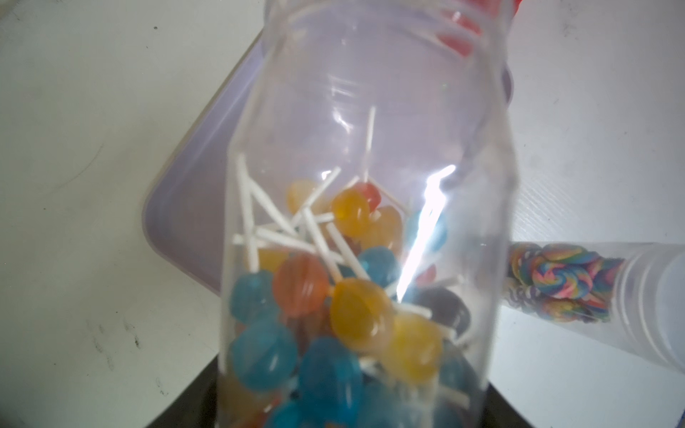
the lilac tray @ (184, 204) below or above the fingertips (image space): Above.
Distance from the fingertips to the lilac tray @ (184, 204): 18.5 centimeters.
